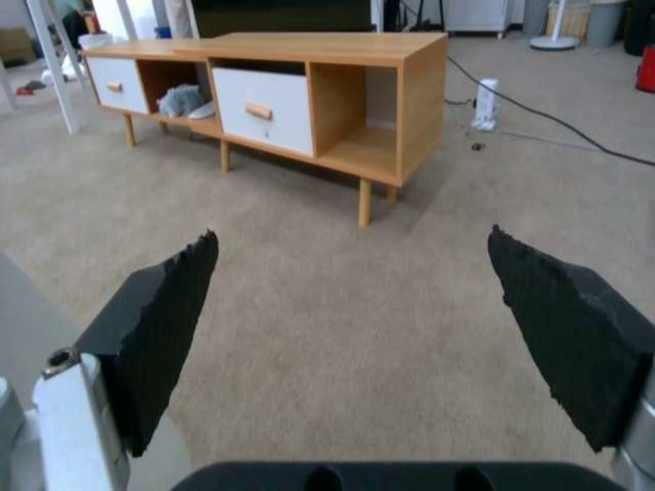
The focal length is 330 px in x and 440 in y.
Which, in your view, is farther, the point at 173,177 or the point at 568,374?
the point at 173,177

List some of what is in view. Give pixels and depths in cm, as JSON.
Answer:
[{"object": "low wooden cabinet", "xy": [286, 88], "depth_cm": 102.8}]

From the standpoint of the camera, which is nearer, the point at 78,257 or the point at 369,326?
the point at 369,326

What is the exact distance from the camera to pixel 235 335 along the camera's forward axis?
78.2 centimetres

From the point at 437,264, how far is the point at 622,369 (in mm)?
859

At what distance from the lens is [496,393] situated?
2.043 feet

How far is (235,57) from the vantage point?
1.119 meters

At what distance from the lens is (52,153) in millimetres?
1820

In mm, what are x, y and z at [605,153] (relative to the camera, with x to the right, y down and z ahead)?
(1058, -263, 1264)

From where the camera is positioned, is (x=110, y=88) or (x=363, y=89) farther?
(x=110, y=88)

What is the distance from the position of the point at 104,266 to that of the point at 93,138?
1274 mm

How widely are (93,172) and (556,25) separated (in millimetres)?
3254

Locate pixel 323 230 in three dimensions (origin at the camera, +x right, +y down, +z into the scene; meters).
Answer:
(-0.015, -0.034, 1.067)

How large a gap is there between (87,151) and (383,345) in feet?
6.174

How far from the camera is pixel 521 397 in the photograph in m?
0.612

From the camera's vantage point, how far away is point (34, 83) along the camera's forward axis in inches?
128.08

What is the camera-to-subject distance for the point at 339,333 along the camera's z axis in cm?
76.1

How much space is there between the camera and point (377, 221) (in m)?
1.078
